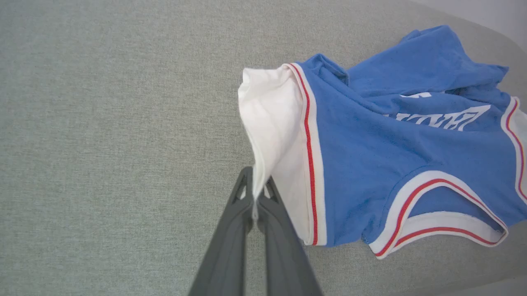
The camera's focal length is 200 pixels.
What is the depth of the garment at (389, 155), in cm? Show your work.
Actual size ≈ 20.4 cm
Edge pixels: (373, 55), (404, 245)
Size in the image = √((404 - 373)² + (245 - 55)²) = 193 px
Distance from the camera = focal length · actual size / size in the image = 200 · 20.4 / 193 = 21.1 cm
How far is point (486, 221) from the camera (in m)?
0.227
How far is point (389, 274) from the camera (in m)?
0.199
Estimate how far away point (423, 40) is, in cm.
22.9
